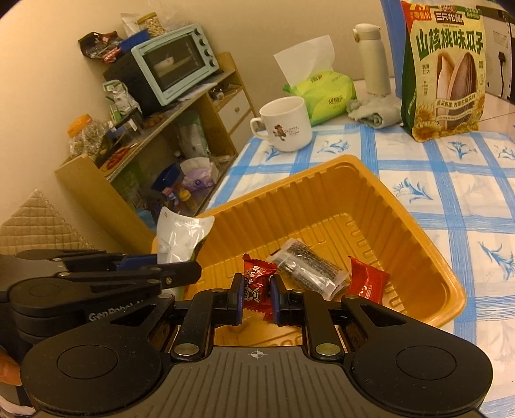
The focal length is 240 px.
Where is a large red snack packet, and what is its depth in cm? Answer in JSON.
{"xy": [258, 272], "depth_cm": 13.7}
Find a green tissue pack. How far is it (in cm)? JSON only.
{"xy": [326, 93], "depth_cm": 42.8}
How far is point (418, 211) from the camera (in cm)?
25.6
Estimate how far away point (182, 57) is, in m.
0.87
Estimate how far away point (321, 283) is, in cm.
22.2
